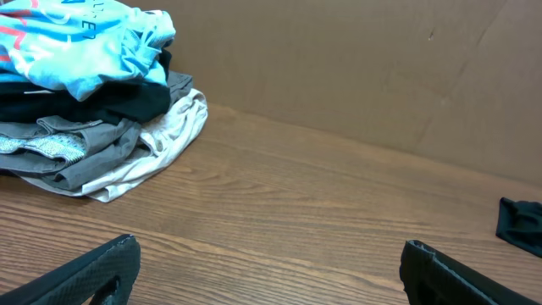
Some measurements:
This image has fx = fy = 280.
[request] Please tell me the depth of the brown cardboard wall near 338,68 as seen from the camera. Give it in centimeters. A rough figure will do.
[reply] Approximately 56 cm
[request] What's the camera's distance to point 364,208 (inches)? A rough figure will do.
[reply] Approximately 17 in
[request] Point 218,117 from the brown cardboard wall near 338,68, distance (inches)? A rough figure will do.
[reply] Approximately 10 in
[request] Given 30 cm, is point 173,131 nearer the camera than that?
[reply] No
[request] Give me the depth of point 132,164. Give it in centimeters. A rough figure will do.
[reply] Approximately 33 cm
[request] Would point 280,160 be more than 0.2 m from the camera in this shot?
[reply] Yes
